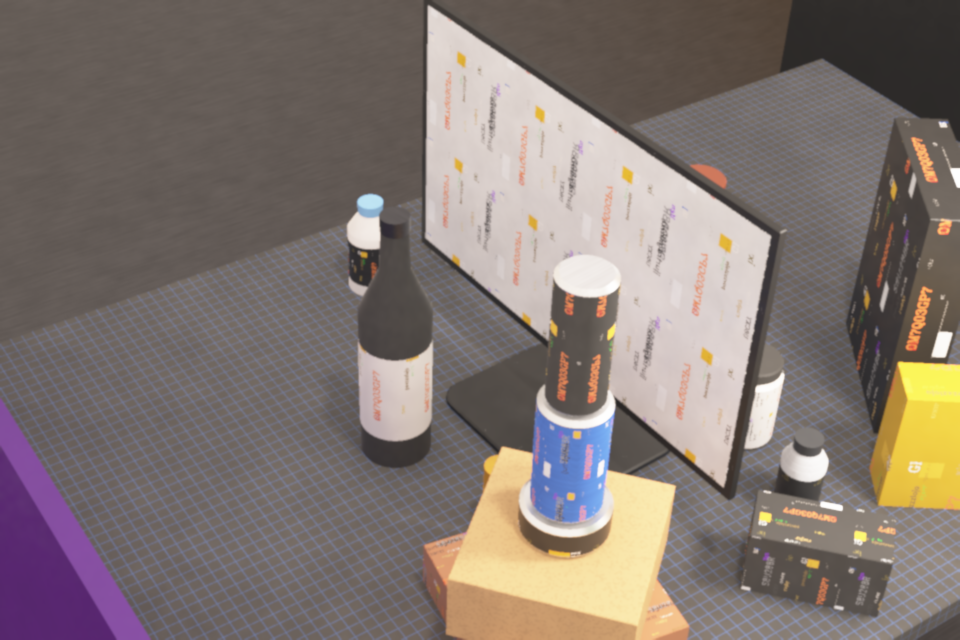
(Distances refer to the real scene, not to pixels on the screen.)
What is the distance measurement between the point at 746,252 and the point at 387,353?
0.394m

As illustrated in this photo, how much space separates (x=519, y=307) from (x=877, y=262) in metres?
0.407

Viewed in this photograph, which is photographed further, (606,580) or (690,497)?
(690,497)

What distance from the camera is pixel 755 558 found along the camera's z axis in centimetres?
145.8

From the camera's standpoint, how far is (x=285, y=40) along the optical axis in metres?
3.695

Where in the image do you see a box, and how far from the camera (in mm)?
[551,586], 1315 mm

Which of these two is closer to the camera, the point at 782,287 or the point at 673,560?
the point at 673,560

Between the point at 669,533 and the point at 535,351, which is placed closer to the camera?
the point at 669,533

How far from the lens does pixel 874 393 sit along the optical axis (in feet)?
5.487

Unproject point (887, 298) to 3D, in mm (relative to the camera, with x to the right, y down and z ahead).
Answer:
(442, -23, 1635)

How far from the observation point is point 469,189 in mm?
1631

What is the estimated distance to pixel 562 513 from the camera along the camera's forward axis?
1314 millimetres

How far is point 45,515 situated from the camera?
1153 mm

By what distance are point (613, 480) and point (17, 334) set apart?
1696 mm

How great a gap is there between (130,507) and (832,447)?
0.753 meters

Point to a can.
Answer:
(581, 335)

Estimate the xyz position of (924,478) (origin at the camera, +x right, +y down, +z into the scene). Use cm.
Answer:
(45.8, 16.3, 155.6)

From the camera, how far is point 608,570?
52.44 inches

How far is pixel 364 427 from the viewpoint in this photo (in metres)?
1.592
